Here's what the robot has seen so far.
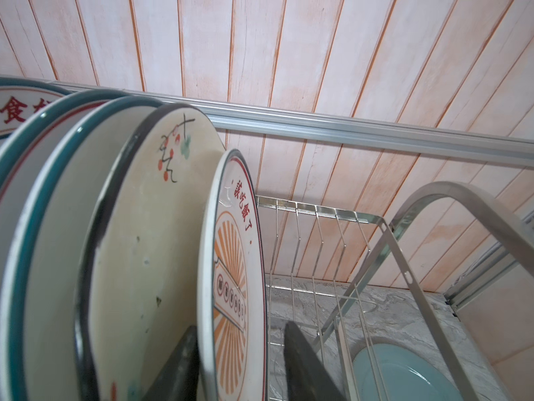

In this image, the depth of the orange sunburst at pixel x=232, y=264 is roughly fifteen centimetres.
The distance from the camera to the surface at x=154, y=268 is nine centimetres.
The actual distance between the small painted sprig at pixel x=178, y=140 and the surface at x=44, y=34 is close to thirty-nine centimetres.
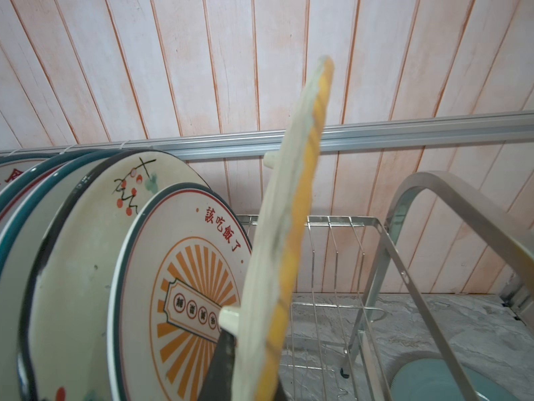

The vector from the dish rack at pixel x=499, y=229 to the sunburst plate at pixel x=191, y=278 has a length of eighteen centimetres.
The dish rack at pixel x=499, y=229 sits thirteen centimetres from the camera.
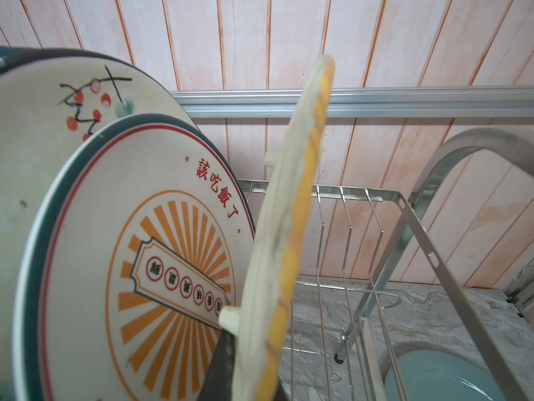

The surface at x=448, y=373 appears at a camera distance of forty-one centimetres.
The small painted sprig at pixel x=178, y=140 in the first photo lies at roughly eleven centimetres from the camera.
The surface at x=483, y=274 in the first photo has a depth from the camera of fifty-nine centimetres.
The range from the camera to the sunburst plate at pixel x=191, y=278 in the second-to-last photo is sixteen centimetres.
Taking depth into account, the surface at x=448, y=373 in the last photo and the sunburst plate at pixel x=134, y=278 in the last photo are fifty-four centimetres apart.
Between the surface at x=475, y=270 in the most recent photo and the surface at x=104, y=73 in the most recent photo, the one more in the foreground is the surface at x=104, y=73 in the most recent photo.
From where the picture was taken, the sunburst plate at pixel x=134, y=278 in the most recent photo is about nine centimetres away.
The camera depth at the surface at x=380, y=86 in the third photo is thirty-five centimetres.
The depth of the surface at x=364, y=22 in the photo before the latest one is thirty-three centimetres.
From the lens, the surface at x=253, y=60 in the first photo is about thirty-four centimetres away.
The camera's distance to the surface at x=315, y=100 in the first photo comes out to thirty-eight centimetres.
